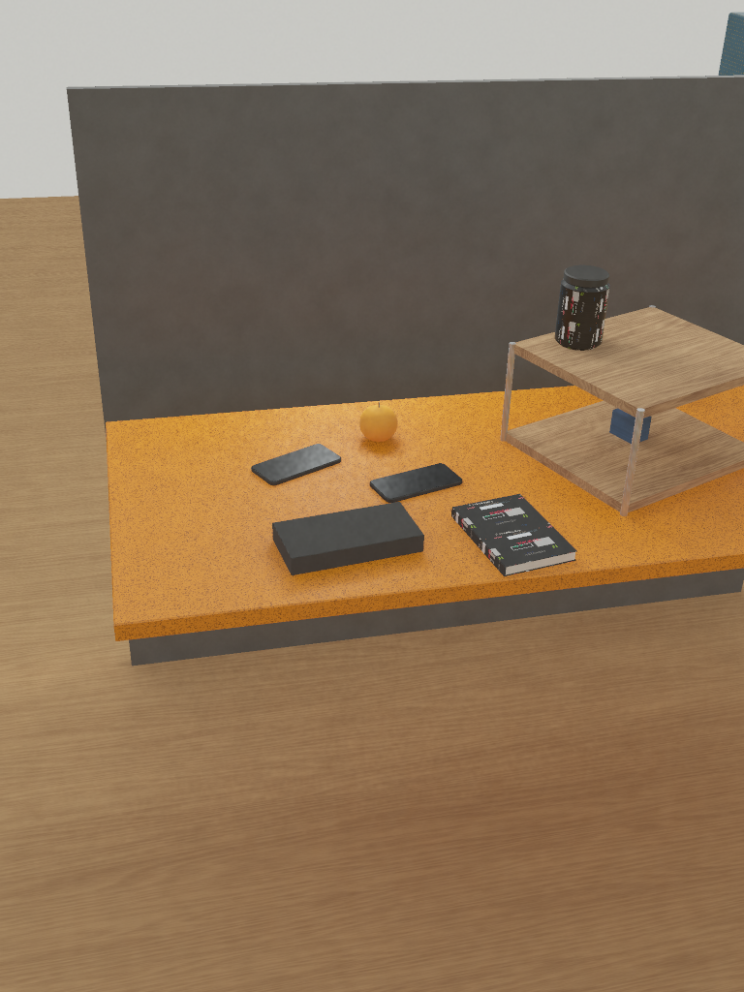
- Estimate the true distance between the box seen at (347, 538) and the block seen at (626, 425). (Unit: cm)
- 60 centimetres
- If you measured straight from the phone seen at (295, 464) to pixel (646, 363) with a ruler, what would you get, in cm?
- 60 centimetres
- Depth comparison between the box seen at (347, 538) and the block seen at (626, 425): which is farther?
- the block
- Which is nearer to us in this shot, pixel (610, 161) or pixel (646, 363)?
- pixel (646, 363)
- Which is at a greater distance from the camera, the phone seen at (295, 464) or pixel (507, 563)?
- the phone seen at (295, 464)
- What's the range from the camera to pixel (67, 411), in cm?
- 367 centimetres
